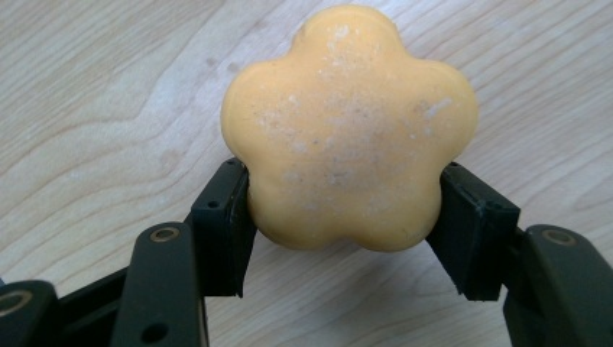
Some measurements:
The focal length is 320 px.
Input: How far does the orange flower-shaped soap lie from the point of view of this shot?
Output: Close to 6.3 cm.
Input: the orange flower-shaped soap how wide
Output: I'd estimate 5.4 cm.
